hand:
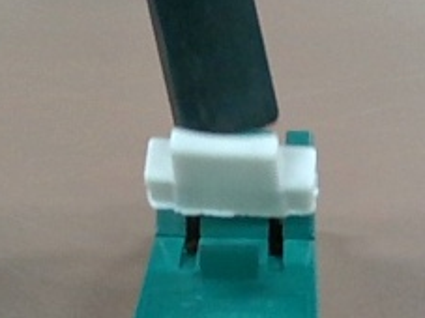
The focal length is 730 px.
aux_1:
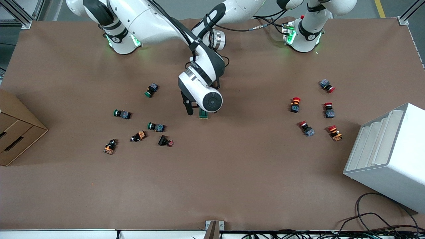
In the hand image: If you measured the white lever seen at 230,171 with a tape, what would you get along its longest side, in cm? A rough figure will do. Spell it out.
Four centimetres
